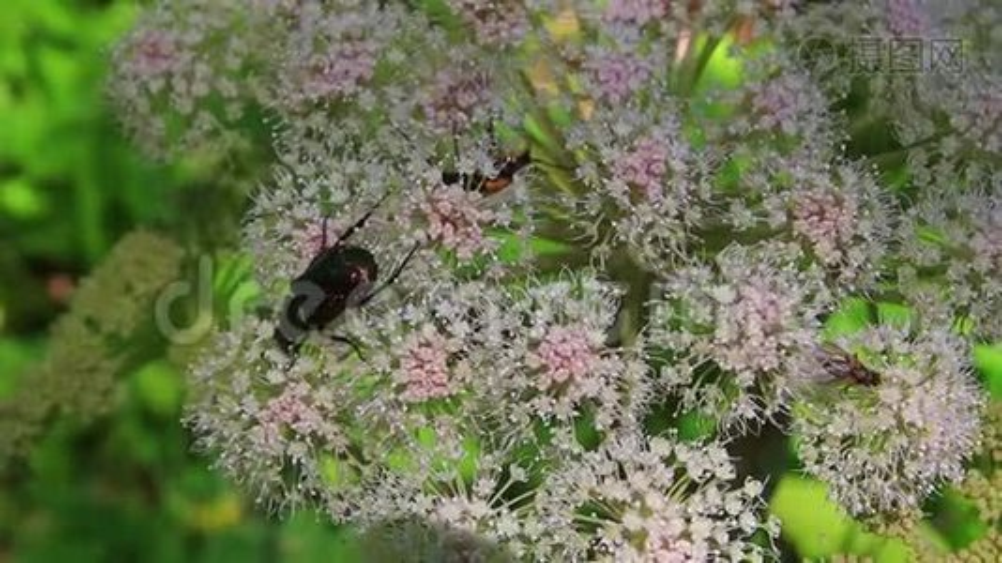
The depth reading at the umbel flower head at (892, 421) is 0.30 metres.
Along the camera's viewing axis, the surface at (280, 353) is 0.31 metres out.
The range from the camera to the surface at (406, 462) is 0.31 metres.
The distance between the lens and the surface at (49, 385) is 0.36 metres.
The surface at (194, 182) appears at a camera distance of 0.36 metres.
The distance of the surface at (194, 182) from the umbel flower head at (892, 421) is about 0.12 metres.
